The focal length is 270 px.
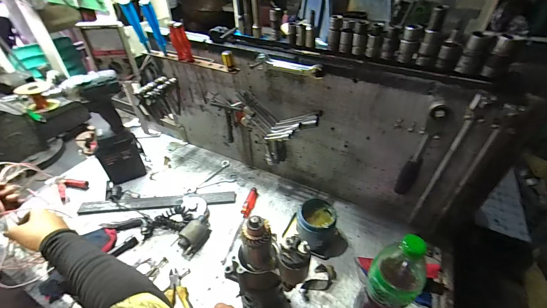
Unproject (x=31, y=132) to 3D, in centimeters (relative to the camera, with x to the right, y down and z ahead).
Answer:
(-86.3, -7.5, 95.0)

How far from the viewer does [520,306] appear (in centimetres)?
129.7

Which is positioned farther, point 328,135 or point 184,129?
point 184,129

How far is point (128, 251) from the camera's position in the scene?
2.195ft

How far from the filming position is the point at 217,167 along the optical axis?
914mm

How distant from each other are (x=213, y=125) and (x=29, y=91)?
0.669 meters

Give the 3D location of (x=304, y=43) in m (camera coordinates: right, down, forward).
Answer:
(0.066, -0.236, 0.569)

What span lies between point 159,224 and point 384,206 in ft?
2.193

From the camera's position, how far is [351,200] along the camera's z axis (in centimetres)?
80.9

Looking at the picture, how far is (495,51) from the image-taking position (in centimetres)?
42.4

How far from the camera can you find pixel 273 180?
87.1 cm

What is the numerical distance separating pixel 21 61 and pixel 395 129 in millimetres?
2196

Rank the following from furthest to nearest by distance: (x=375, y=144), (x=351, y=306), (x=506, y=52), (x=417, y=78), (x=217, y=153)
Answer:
(x=217, y=153), (x=375, y=144), (x=351, y=306), (x=417, y=78), (x=506, y=52)

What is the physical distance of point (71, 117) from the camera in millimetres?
1102

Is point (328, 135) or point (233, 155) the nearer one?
point (328, 135)

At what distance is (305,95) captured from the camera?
64.5 cm

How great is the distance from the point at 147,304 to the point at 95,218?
0.542 metres

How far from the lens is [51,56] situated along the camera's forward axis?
5.346 feet

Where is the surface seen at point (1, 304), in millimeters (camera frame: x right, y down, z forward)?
(-1204, 665, 1179)

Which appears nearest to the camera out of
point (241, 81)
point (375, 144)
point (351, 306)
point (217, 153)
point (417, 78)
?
point (417, 78)

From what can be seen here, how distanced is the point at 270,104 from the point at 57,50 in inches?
66.79

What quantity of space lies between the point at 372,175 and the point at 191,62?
56.3cm

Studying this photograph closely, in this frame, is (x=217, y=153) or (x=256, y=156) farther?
(x=217, y=153)
